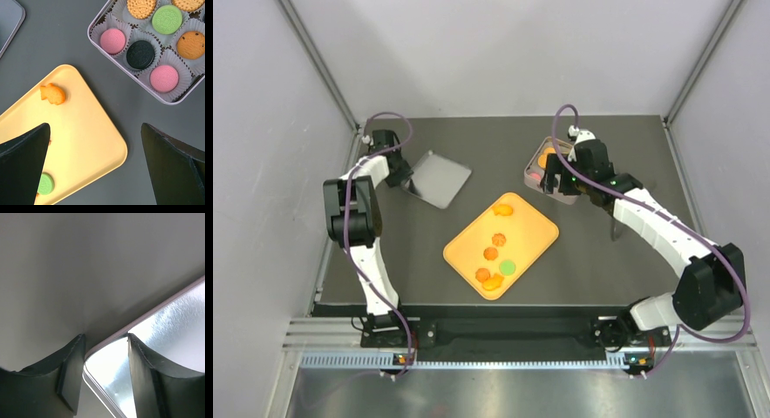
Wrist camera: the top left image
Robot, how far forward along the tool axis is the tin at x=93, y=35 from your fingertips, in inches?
Approximately 7.3 in.
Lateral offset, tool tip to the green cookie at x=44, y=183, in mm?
109 mm to the left.
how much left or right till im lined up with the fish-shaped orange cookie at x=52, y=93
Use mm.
88 mm to the left.
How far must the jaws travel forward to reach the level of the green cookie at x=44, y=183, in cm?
Approximately 1.4 cm.
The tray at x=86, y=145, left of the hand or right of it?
Left.
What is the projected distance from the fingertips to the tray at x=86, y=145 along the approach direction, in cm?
Approximately 6.6 cm.
